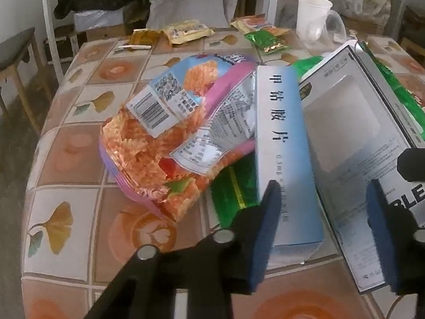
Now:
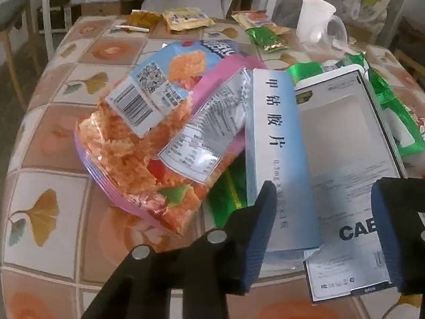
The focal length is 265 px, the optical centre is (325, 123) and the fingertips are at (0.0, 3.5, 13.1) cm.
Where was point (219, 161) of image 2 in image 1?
[223, 154]
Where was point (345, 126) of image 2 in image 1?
[345, 111]
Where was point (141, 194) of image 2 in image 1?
[149, 186]
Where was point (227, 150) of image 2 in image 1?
[234, 147]
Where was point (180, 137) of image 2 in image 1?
[193, 139]
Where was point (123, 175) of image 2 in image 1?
[136, 170]
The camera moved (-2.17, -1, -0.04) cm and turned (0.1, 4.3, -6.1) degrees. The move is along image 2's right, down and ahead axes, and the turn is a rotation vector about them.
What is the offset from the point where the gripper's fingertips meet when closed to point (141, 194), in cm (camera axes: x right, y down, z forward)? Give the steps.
Same point in image 1: (149, 186)
Lens distortion: too large to triangulate
Depth ≈ 14.6 cm
Right of the camera ≈ -12.8 cm
Down from the camera ≈ 4.9 cm
From the fingertips = (right, down, depth) - fingertips = (-12.8, 4.9, 14.6) - (0.0, 3.5, 13.1) = (-12.8, 1.4, 1.5) cm
Would closing now pinch that exact spot? no
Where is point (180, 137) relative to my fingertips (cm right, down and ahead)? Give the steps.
Same point in image 1: (193, 139)
Lens distortion: too large to triangulate
Depth ≈ 18.3 cm
Right of the camera ≈ -11.3 cm
Down from the camera ≈ 1.1 cm
From the fingertips = (right, down, depth) - fingertips = (-11.3, 1.1, 18.3) - (0.0, 3.5, 13.1) = (-11.3, -2.4, 5.2) cm
Would closing now pinch that exact spot? no
